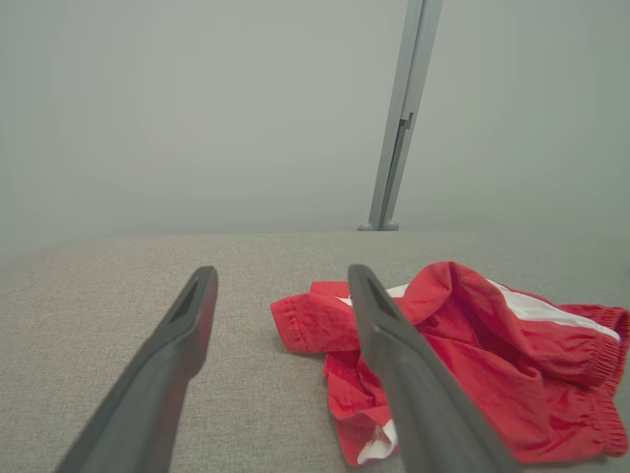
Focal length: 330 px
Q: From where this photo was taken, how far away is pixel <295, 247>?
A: ~45.8cm
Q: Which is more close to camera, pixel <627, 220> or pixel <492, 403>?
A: pixel <492, 403>
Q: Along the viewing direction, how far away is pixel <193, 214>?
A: ~75.3cm
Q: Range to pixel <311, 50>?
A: ~64.2cm
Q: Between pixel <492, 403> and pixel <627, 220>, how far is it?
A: ~109.7cm
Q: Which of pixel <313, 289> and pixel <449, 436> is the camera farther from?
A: pixel <313, 289>
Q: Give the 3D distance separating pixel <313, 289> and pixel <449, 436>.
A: ~27.7cm
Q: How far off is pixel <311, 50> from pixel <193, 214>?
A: ~42.6cm
